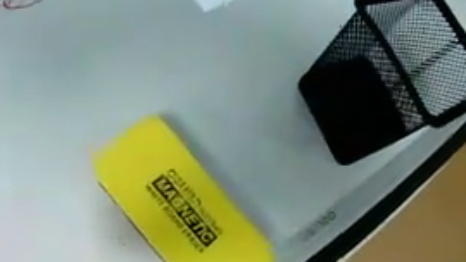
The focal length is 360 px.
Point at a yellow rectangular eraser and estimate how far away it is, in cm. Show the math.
Location: (147, 169)
Edge pixels: (148, 242), (216, 184)
Size in pixels = √((216 - 148)² + (242 - 184)²) = 89 px
True size ≈ 4.9 cm
Distance from the camera = focal length · true size / size in pixels = 360 · 4.9 / 89 = 19.8 cm
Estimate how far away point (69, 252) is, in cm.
20.5
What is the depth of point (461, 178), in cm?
120.4
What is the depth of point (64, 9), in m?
0.242
